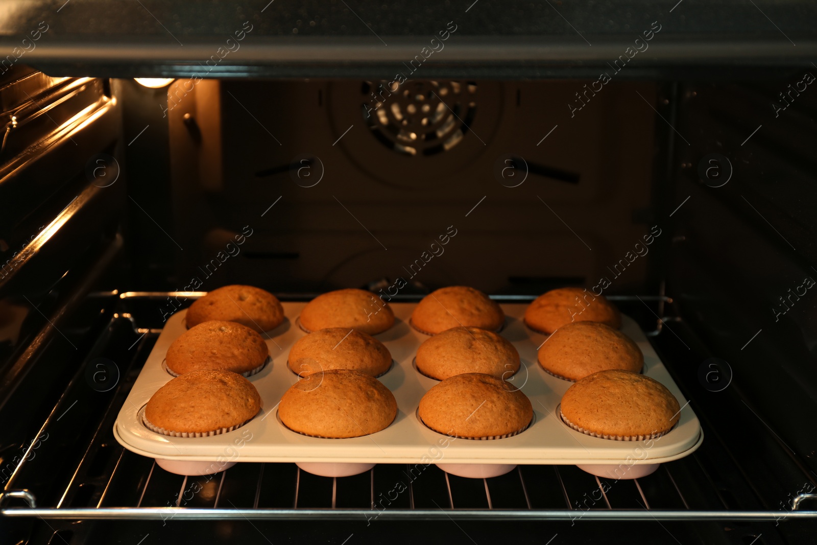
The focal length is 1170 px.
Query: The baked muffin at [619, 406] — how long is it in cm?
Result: 7.5
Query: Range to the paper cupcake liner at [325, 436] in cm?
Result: 72.4
